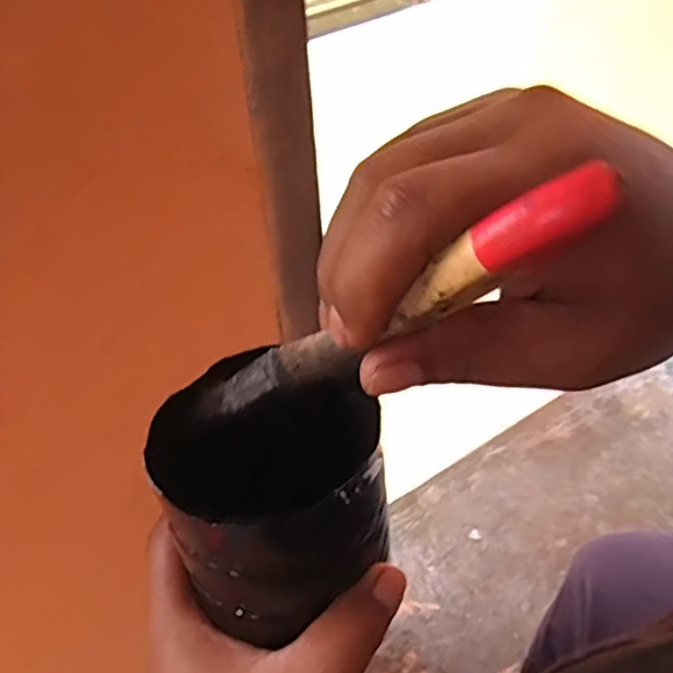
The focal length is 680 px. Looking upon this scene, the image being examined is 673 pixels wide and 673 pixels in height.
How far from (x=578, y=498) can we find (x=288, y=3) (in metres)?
0.86

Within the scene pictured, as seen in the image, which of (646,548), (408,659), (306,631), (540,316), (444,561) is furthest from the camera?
(444,561)

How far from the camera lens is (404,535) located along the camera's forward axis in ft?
3.23

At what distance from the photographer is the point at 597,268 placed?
18.1 cm

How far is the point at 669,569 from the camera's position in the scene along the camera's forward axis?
57.7 centimetres

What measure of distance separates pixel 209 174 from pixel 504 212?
269mm

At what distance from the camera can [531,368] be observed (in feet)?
0.61

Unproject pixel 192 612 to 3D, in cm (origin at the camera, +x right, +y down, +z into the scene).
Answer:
(-5.8, 11.1, 27.2)

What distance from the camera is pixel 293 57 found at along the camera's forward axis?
0.36 meters

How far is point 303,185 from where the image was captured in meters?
0.42

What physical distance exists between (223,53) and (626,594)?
505 mm

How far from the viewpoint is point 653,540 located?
2.002ft

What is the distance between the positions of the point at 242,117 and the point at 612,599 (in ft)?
1.56

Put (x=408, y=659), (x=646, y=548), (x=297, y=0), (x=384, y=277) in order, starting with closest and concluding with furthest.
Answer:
(x=384, y=277)
(x=297, y=0)
(x=646, y=548)
(x=408, y=659)

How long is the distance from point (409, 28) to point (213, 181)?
1.49 metres

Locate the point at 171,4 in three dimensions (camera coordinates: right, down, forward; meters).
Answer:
(-0.079, -0.158, 0.315)

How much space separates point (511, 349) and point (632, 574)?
0.48 meters

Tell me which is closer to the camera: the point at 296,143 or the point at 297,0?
the point at 297,0

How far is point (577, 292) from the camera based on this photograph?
181 millimetres

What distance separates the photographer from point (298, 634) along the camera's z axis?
256mm

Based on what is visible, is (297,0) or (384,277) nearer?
(384,277)

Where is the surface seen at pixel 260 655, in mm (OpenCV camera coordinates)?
(-29, 121, 259)

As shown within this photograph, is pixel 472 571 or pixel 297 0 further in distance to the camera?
pixel 472 571
